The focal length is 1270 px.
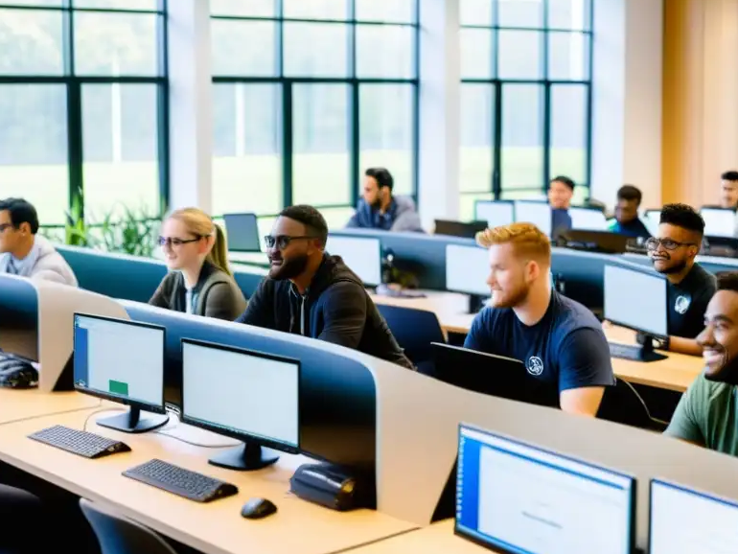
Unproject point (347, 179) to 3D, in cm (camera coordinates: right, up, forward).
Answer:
(-18, 82, 1075)

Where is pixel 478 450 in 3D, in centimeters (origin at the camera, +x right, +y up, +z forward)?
(24, -37, 275)

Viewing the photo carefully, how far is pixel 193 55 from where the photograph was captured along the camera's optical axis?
929cm

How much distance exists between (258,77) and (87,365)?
5999 mm

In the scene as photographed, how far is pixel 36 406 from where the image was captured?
177 inches

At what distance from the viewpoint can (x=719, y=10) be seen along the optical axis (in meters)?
11.4

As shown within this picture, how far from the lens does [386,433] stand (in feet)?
10.5

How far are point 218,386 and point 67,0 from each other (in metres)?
5.93

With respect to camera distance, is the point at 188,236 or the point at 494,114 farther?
the point at 494,114

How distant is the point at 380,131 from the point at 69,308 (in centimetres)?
645

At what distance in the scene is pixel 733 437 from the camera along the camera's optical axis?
2.91 metres

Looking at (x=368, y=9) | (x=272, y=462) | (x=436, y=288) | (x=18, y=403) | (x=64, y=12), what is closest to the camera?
(x=272, y=462)

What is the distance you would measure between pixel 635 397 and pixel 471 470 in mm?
1373

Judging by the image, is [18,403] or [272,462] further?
[18,403]

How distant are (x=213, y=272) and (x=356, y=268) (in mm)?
2505

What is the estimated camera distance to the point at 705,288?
5019 mm

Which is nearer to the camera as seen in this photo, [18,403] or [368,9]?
[18,403]

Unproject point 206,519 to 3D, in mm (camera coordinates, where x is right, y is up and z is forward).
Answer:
(-410, -611, 3240)

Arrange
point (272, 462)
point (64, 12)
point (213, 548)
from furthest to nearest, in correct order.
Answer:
point (64, 12)
point (272, 462)
point (213, 548)

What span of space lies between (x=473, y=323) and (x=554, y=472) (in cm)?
145

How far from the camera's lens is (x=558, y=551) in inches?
102

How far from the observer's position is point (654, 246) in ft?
16.0

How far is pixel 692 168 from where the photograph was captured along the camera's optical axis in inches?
468
